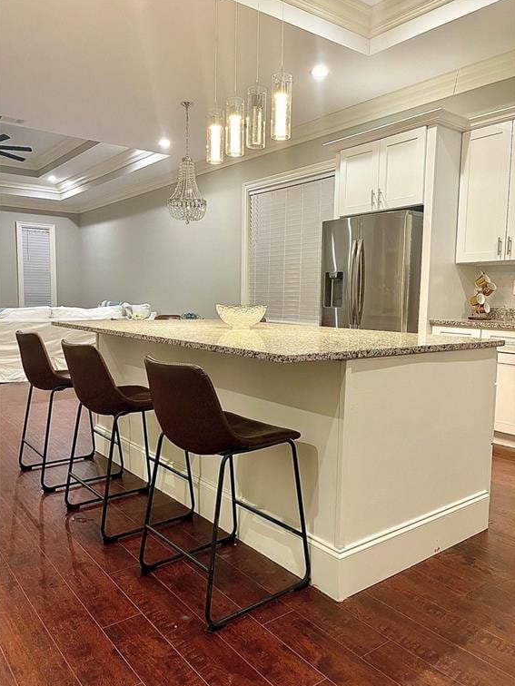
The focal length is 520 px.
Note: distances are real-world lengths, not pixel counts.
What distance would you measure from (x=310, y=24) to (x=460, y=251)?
76.3 inches

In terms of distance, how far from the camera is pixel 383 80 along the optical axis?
13.2 ft

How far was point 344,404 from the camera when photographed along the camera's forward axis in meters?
1.80

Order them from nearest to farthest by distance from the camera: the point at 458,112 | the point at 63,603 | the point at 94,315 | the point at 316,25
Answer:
the point at 63,603, the point at 316,25, the point at 458,112, the point at 94,315

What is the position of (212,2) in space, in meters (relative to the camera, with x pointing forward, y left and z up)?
(3.00, 0.26, 1.98)

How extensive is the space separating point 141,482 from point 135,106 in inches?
137

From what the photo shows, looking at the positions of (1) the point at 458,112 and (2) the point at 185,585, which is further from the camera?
(1) the point at 458,112

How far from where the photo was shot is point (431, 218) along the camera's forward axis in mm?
3788

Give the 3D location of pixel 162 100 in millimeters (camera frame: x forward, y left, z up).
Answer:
(4584, 845, 2152)

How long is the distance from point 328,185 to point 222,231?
178 cm

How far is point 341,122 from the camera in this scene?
479 cm

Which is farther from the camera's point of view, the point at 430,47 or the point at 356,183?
the point at 356,183

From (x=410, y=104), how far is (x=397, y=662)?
13.4 ft

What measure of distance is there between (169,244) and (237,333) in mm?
5393

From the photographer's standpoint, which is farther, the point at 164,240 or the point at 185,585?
the point at 164,240

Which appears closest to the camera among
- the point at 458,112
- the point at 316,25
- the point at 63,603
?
the point at 63,603

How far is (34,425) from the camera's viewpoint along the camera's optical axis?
4.25 m

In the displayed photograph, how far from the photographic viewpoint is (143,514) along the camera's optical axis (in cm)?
257

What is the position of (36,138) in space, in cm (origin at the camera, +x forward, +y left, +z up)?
(738, 315, 292)

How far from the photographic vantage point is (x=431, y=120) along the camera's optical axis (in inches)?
145

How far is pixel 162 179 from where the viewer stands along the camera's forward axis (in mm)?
7524

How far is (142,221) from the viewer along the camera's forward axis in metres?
8.18

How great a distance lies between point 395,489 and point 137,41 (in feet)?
10.7
